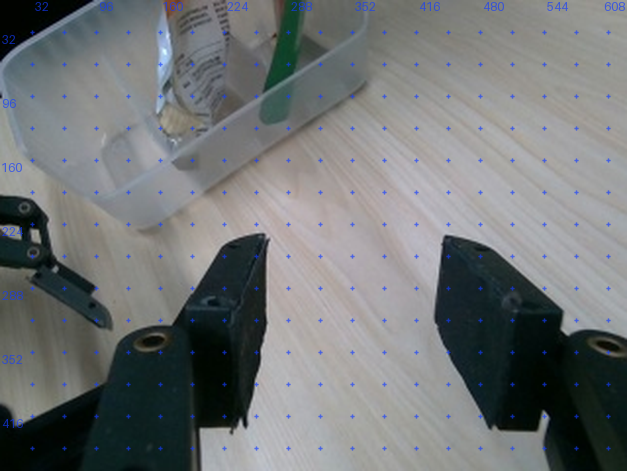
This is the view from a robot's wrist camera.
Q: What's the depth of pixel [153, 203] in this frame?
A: Approx. 11.1 inches.
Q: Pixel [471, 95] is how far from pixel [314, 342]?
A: Approx. 8.0 inches.
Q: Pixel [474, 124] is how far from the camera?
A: Approx. 11.2 inches.
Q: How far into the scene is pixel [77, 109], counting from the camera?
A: Approx. 13.5 inches.
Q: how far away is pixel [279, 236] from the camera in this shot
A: Approx. 10.9 inches.
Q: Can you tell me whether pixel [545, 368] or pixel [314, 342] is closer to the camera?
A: Pixel [545, 368].
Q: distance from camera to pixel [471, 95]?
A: Approx. 11.8 inches.
